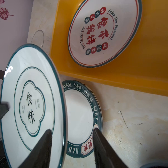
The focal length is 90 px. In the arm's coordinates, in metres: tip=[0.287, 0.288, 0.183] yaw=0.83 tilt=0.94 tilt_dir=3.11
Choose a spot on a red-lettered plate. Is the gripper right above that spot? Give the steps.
Red-lettered plate: at (101, 33)
Going straight down, the gripper lands at: (119, 114)
Error right in the image ≈ -0.020 m
Error up in the image ≈ 0.191 m
Image right, in the arm's axes = (cos(yaw), sin(yaw)) = (cos(0.83), sin(0.83)) = (0.675, 0.738)
Image up, in the arm's axes = (-sin(yaw), cos(yaw)) = (-0.738, 0.675)
Move = error right * image right + error up * image up = -0.020 * (0.675, 0.738) + 0.191 * (-0.738, 0.675) = (-0.154, 0.114) m
New position = tip + move = (0.287, 0.288) + (-0.154, 0.114) = (0.133, 0.402) m
Distance to move = sqrt((-0.154)^2 + 0.114^2) = 0.192 m
Lined up (within 0.02 m)? 0.192 >= 0.02, so no
